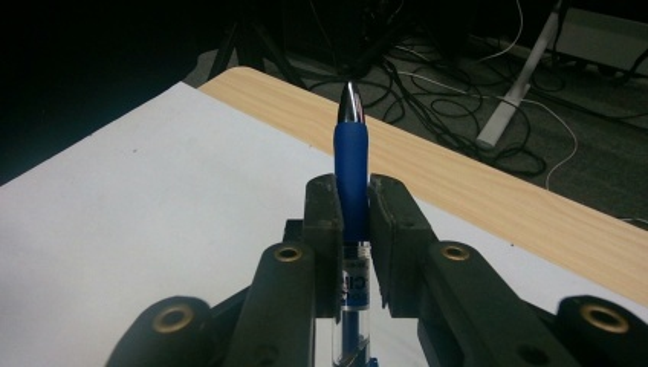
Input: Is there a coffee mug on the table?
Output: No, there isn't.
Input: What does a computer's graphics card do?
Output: A graphics card processes and produces the images shown on a computer's display.
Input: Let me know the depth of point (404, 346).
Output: about 0.214 meters
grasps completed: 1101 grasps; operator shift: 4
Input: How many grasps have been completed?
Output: 1101 grasps
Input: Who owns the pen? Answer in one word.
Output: Unknown
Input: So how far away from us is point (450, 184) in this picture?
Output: about 0.325 meters
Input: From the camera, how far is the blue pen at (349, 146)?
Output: about 0.091 meters
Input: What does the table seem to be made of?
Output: The table seems to be made of light-coloured wood or a wood-look laminate.
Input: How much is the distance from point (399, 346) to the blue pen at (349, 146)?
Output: about 0.175 meters
